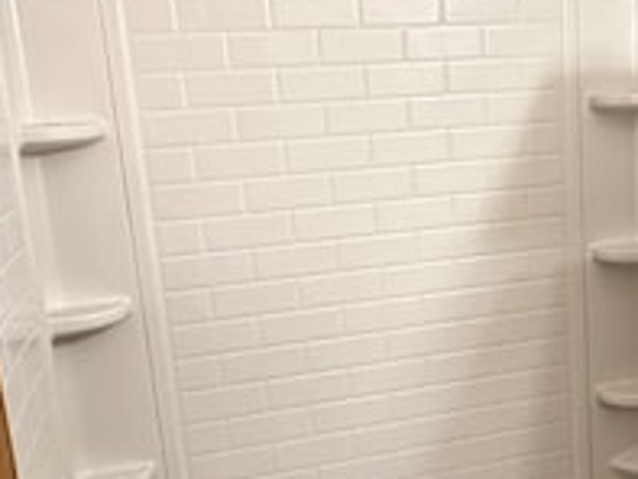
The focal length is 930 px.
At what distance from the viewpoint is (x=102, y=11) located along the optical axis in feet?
7.13

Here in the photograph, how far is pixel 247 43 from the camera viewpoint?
2.22 meters

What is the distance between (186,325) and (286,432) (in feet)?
1.21

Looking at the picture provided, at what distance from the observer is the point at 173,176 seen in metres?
2.25

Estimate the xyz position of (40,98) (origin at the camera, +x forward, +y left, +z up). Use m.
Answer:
(2.19, 0.57, 0.30)

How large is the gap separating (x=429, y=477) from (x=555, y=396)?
0.40 m

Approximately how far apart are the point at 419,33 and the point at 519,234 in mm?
562

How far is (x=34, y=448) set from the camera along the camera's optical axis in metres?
1.84

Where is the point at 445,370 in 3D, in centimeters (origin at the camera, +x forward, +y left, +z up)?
(240, -34, -34)

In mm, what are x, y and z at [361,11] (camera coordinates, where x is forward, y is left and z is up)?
(2222, -112, 533)

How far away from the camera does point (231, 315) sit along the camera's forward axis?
2329 mm

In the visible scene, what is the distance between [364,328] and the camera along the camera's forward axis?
7.77 ft

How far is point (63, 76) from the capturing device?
2.19 meters

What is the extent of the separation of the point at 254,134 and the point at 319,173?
173mm

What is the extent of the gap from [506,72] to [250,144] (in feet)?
2.11

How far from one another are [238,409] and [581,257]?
0.96 m

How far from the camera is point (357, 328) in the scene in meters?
2.37

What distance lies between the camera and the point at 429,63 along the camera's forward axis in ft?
7.41
